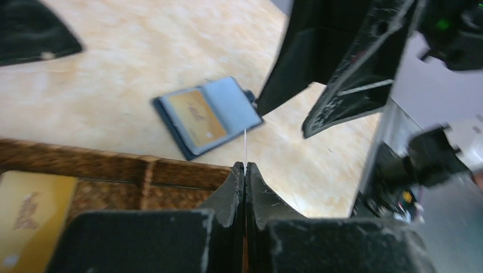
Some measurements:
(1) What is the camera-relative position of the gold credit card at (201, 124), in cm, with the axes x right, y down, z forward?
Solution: (-6.3, -1.7, 35.6)
